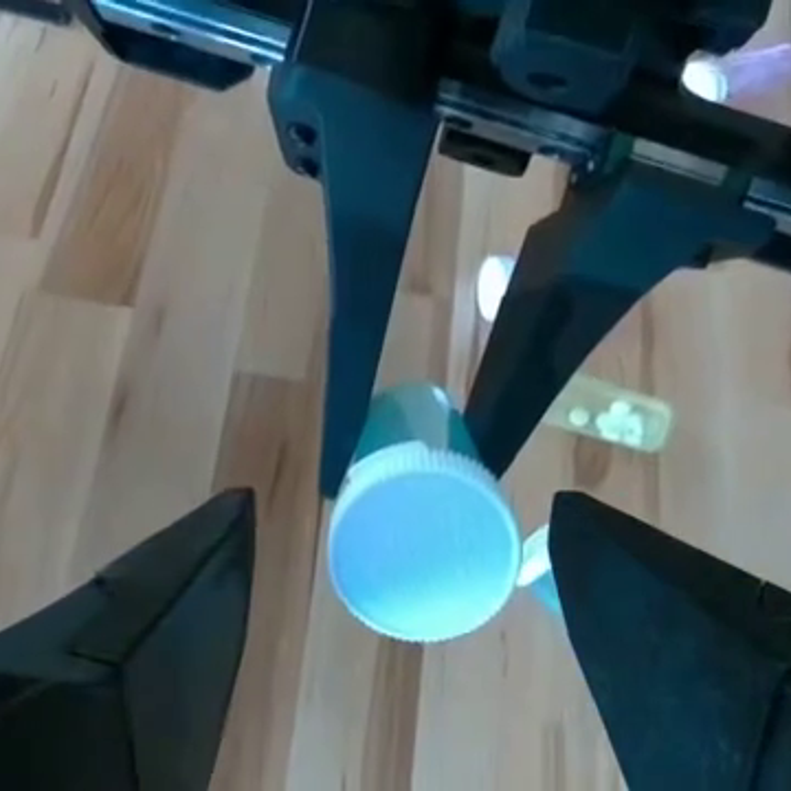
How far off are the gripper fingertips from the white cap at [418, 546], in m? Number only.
0.014
